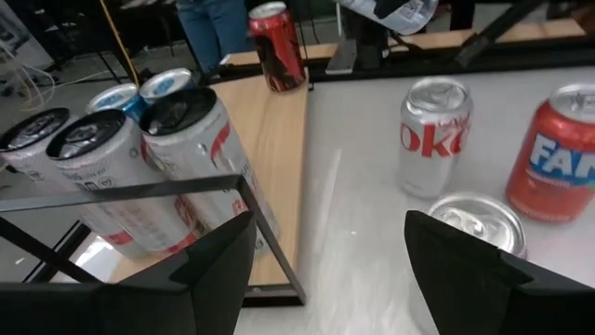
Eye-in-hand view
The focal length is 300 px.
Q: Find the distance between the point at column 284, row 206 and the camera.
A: 12.7 in.
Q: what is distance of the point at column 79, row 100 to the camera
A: 125.6 in.
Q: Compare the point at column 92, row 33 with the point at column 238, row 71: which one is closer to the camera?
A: The point at column 238, row 71.
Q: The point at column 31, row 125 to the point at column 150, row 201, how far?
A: 4.6 in.
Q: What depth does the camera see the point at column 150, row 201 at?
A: 8.7 in.
